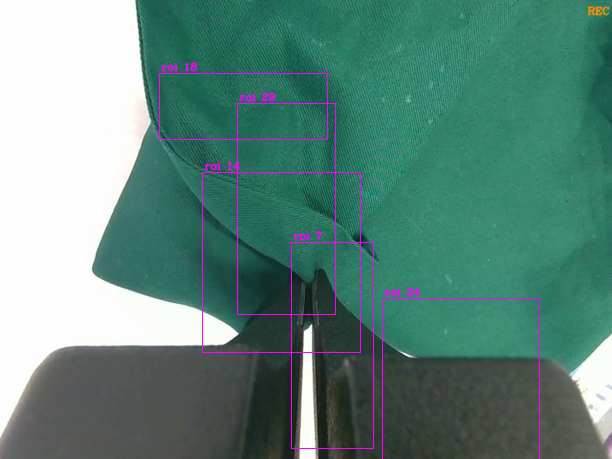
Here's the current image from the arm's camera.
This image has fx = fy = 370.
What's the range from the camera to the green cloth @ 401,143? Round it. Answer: ~14 cm
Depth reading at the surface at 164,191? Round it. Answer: ~13 cm
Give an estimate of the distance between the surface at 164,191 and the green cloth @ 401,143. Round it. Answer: ~9 cm
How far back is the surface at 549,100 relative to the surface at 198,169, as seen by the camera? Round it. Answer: ~5 cm
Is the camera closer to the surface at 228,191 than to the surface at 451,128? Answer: yes
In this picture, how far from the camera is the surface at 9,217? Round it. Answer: ~16 cm
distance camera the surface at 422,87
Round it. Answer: ~14 cm
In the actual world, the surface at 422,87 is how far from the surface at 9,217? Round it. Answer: ~18 cm
